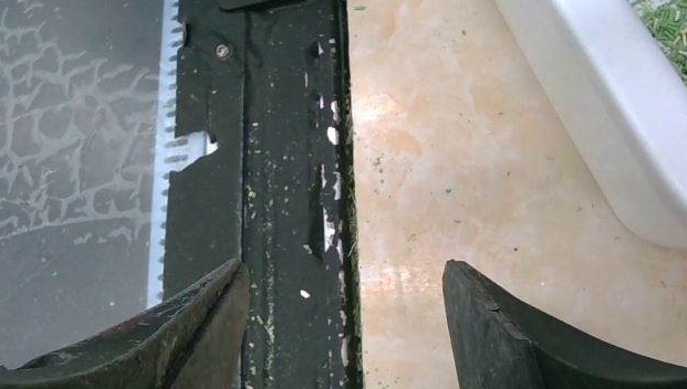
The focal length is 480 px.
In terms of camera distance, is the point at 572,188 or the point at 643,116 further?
the point at 572,188

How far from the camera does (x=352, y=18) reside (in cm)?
30.5

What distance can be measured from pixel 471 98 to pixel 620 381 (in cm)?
23.2

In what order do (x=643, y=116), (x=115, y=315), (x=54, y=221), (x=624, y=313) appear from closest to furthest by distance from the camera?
(x=643, y=116)
(x=624, y=313)
(x=115, y=315)
(x=54, y=221)

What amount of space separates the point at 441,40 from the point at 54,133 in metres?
0.277

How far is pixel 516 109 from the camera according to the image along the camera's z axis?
0.848ft

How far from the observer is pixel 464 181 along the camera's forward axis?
258 mm

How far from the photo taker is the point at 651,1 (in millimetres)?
244

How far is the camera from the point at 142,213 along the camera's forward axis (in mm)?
310

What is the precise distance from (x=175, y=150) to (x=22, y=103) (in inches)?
5.80

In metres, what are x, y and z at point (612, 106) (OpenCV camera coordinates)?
(0.063, -0.021, 0.110)

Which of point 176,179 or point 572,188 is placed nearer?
point 572,188

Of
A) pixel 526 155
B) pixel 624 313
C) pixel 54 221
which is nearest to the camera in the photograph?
pixel 624 313

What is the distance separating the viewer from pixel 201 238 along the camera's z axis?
292mm

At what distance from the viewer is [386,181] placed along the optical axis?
0.892 ft

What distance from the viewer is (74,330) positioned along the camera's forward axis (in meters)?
0.304

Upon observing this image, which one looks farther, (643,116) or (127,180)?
(127,180)

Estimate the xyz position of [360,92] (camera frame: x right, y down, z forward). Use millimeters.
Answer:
(10, -62, 291)

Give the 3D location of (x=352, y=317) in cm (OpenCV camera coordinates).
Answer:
(0.5, 6.8, 26.4)

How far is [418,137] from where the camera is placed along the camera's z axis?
0.892ft

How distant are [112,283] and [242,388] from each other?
0.111 m

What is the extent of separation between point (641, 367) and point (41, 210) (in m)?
0.368

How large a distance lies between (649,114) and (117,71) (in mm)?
339
